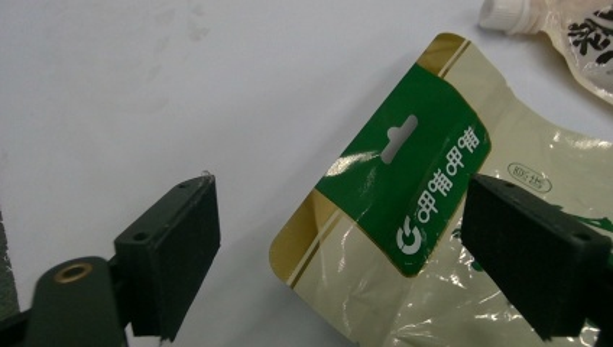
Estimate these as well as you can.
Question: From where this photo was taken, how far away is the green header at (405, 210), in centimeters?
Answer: About 11.1 cm

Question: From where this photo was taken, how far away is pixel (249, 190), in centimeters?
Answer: About 13.8 cm

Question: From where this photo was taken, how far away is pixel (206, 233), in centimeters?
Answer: About 8.5 cm

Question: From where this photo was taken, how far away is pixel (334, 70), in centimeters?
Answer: About 16.8 cm

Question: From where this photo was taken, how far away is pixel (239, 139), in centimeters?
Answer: About 15.0 cm

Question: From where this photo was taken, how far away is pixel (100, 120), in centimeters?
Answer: About 16.0 cm

